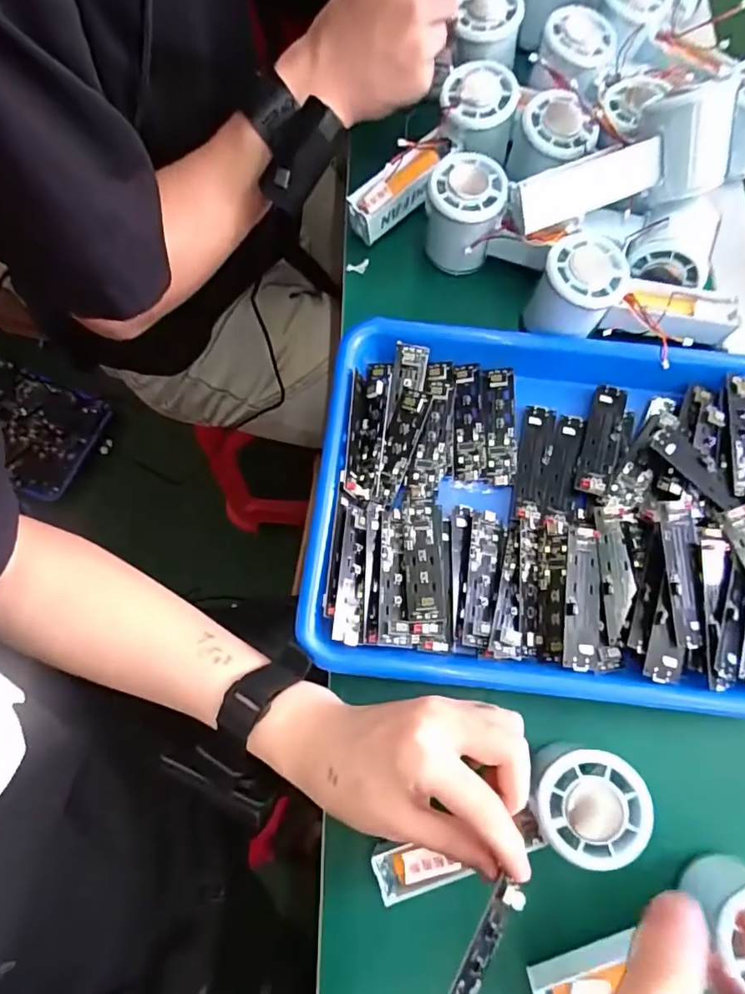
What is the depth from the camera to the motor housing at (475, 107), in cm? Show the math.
Opposite edges: (500, 64), (500, 165)
True size across the line of sight ~ 7.9 cm
Size in pixels = 165 - 64 = 101 px
Focal length ~ 520 px
Depth = focal length * true size / size in pixels = 520 * 7.9 / 101 = 40.7 cm
